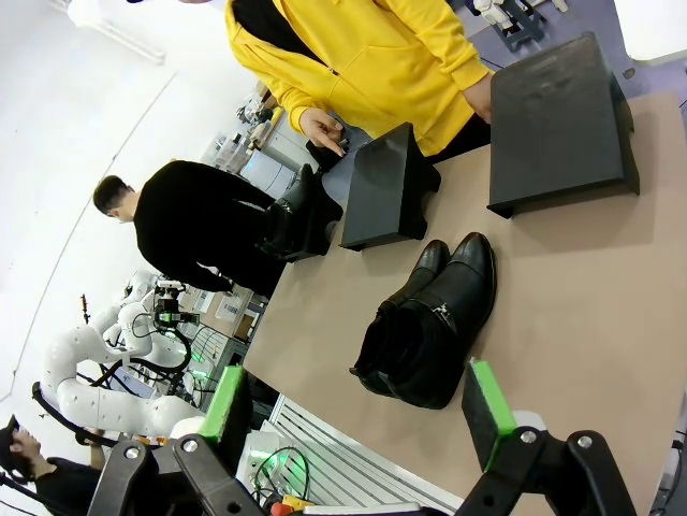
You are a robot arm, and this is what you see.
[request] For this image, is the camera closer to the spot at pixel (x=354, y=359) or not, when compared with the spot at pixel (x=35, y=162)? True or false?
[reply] true
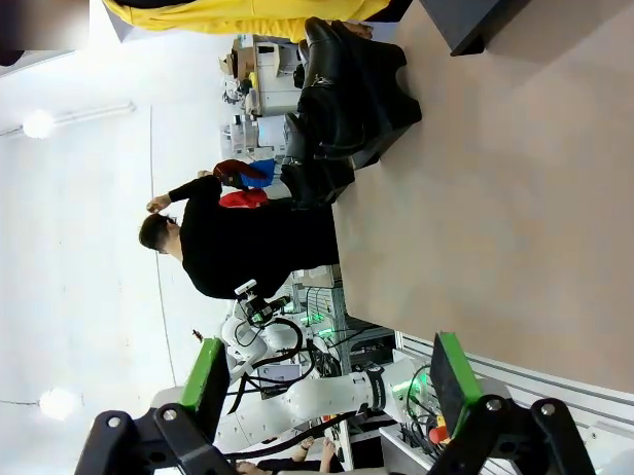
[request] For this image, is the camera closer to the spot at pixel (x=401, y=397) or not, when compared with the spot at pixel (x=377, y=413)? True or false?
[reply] true
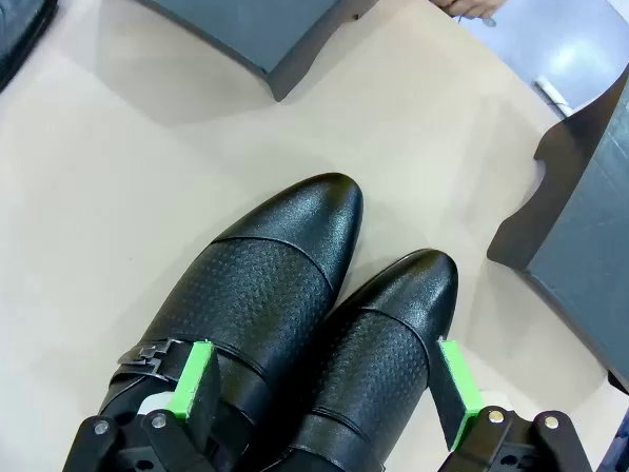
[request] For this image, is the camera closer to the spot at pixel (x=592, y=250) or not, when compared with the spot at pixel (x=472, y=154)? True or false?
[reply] true
